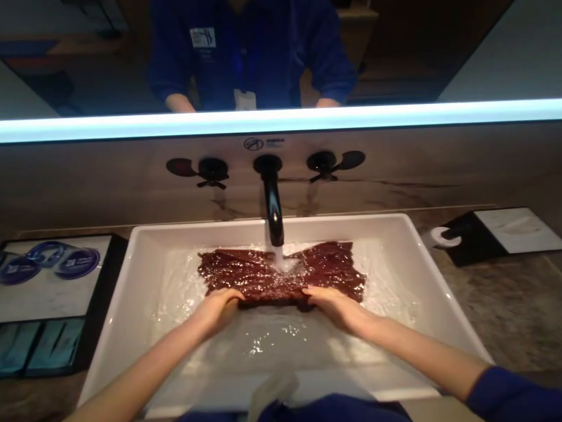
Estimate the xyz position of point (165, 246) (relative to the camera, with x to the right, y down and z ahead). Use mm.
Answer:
(-286, 118, 533)

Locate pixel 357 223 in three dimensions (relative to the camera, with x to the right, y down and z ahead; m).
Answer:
(0.201, 0.045, 0.609)

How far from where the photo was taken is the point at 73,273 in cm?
46.4

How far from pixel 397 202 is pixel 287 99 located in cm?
52.5

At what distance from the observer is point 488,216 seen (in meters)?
0.554

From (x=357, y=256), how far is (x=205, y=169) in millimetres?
444

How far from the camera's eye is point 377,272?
531 mm

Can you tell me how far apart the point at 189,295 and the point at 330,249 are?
353mm

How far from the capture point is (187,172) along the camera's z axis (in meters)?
0.425

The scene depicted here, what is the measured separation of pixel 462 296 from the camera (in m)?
0.574

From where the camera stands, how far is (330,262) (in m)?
0.530

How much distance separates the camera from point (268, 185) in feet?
1.293

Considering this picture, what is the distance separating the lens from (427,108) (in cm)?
41.5

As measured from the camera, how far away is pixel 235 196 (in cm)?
56.0

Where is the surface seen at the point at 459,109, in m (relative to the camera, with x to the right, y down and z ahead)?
(0.305, -0.230, 0.415)
